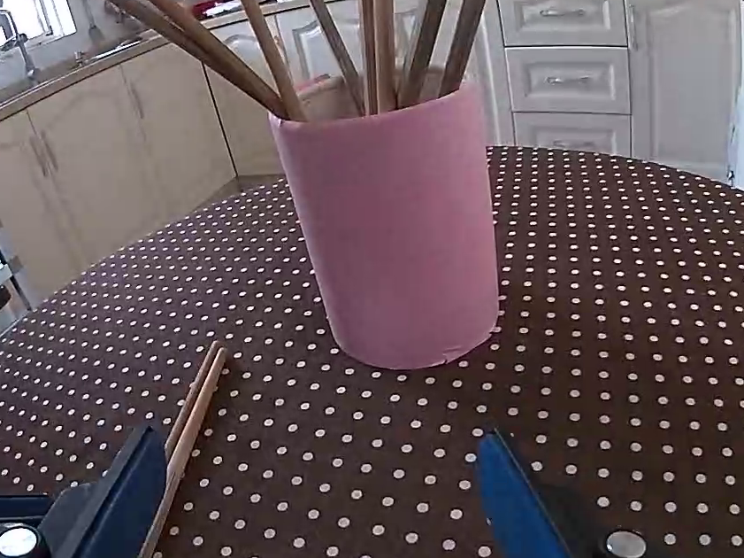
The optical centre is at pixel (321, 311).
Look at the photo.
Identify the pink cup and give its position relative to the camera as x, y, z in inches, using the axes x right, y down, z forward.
(0.9, -1.4, 7.0)
